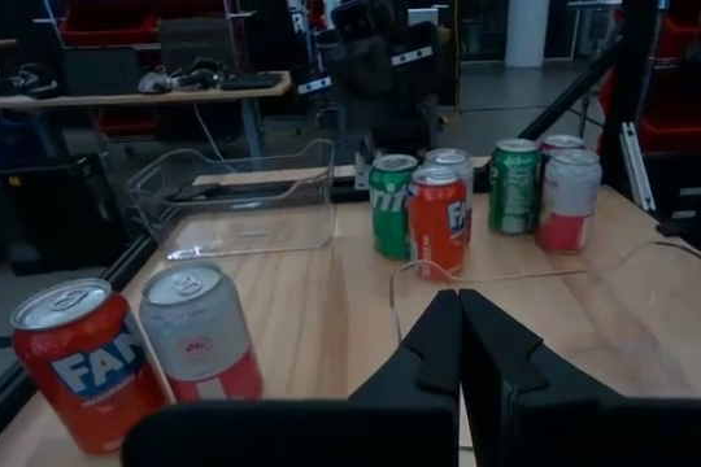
Question: camera-relative depth of the green can located at (393, 166) versus the silver-and-red can located at (192, 318): farther or closer?
Answer: farther

Question: If the red can located at (438, 206) were pushed to the silver-and-red can located at (192, 318), would it move closer to the viewer or farther from the viewer?
Answer: closer

Question: Is the red can located at (438, 206) thinner than 3.6 in in width? Write 1 for yes and 0 for no.
Answer: 1

Question: Which direction, right or left, gets the green can located at (393, 166) over to the silver-and-red can located at (192, 318)?
Answer: left

Question: To reach the red can located at (438, 206), which way would the silver-and-red can located at (192, 318) need to slide across the image, right or left?
Answer: right

